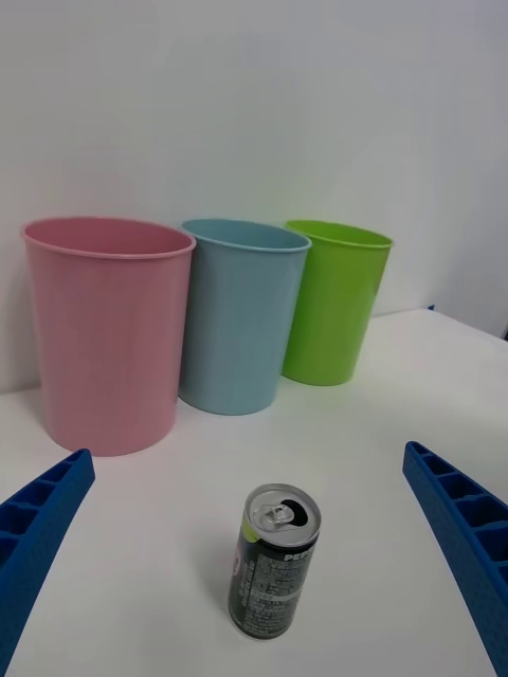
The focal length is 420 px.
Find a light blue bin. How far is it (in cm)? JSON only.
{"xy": [241, 312], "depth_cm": 47.6}
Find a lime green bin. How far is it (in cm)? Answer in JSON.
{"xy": [333, 302], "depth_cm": 58.0}
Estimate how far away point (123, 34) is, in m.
0.42
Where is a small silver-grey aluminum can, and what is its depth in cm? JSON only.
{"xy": [273, 577], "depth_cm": 26.9}
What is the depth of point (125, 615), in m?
0.30
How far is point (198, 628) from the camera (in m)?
0.30
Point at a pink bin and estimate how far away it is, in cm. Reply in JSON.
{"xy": [106, 329], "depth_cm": 37.8}
